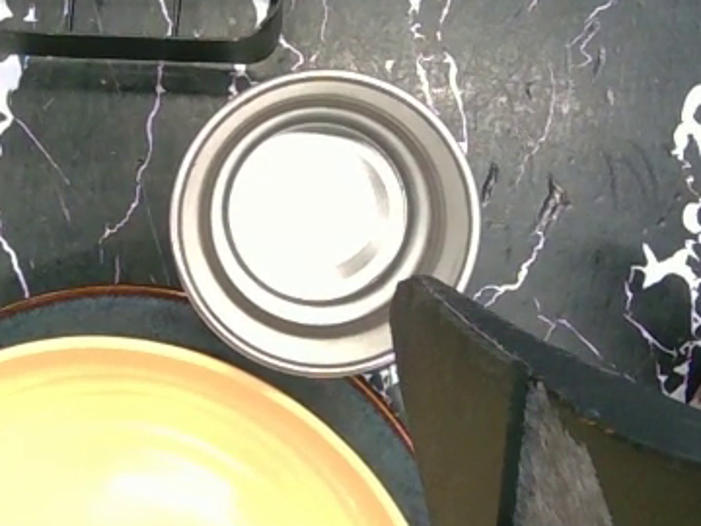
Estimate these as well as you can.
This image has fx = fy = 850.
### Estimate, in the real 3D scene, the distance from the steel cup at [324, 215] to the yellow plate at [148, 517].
approx. 11 centimetres

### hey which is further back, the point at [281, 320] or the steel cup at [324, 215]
the steel cup at [324, 215]

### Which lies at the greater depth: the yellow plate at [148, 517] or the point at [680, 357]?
the point at [680, 357]

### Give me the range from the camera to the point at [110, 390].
approx. 25 centimetres

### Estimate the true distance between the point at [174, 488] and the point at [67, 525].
approx. 4 centimetres

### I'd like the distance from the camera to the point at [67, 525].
approx. 26 centimetres

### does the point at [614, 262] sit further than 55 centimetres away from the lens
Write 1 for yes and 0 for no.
0

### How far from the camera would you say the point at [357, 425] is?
approx. 30 centimetres

